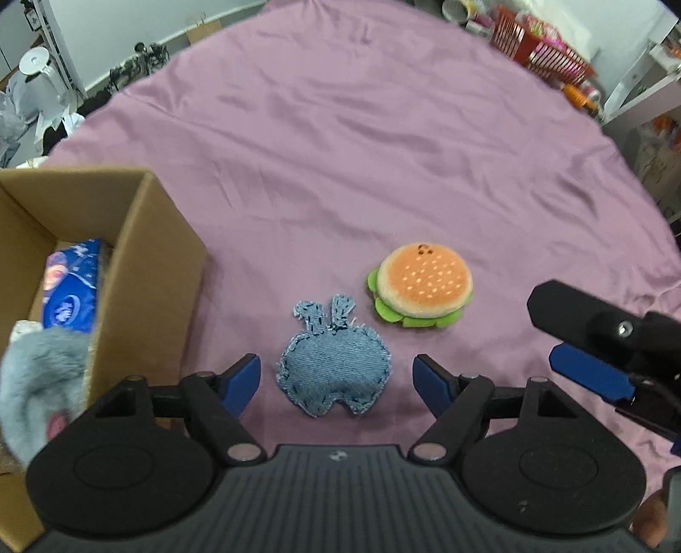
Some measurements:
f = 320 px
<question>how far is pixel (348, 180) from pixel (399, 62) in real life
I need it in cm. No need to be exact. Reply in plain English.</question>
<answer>In the real scene, pixel (399, 62) and pixel (348, 180) are separated by 19 cm, point to point.</answer>
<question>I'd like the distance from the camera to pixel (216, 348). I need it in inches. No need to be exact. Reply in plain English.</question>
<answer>From the lens, pixel (216, 348) is about 7 in away.</answer>
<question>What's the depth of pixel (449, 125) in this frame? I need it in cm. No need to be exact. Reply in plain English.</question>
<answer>Along the camera's viewing axis, pixel (449, 125) is 26 cm out.</answer>
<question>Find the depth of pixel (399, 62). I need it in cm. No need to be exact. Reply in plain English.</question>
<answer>In camera coordinates, pixel (399, 62) has a depth of 28 cm.</answer>
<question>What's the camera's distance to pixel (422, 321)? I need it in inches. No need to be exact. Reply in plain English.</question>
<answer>From the viewpoint of this photo, pixel (422, 321) is 7 in away.</answer>
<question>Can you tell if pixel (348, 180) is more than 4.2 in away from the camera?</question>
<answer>Yes.</answer>
